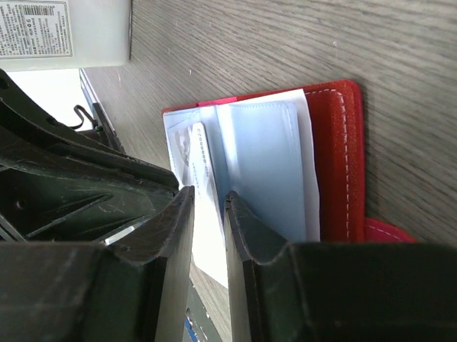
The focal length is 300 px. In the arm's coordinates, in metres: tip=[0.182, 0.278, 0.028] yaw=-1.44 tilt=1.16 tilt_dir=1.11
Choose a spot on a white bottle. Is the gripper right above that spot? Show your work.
White bottle: pixel (31, 21)
Where the gripper would land: (213, 193)
Error right in the image ≈ -0.163 m
Error up in the image ≈ 0.089 m
Image right, in the arm's axes = (cos(yaw), sin(yaw)) = (cos(-1.44), sin(-1.44)) = (0.130, -0.991)
Image up, in the arm's axes = (-sin(yaw), cos(yaw)) = (0.991, 0.130)
Move = error right · image right + error up · image up = -0.163 · (0.130, -0.991) + 0.089 · (0.991, 0.130) = (0.067, 0.173) m
New position = tip + move = (0.182, 0.278) + (0.067, 0.173) = (0.249, 0.451) m
Length of the move = √(0.067² + 0.173²) = 0.186 m
Lined up (within 0.02 m)? 0.186 ≥ 0.02, so no
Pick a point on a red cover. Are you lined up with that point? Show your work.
Red cover: pixel (333, 101)
Where the gripper would land: (213, 193)
Error right in the image ≈ 0.058 m
Error up in the image ≈ 0.054 m
Image right, in the arm's axes = (cos(yaw), sin(yaw)) = (cos(-1.44), sin(-1.44)) = (0.130, -0.991)
Image up, in the arm's axes = (-sin(yaw), cos(yaw)) = (0.991, 0.130)
Move = error right · image right + error up · image up = 0.058 · (0.130, -0.991) + 0.054 · (0.991, 0.130) = (0.061, -0.050) m
New position = tip + move = (0.182, 0.278) + (0.061, -0.050) = (0.243, 0.228) m
Length of the move = √(0.061² + (-0.050)²) = 0.079 m
Lined up (within 0.02 m)? 0.079 ≥ 0.02, so no
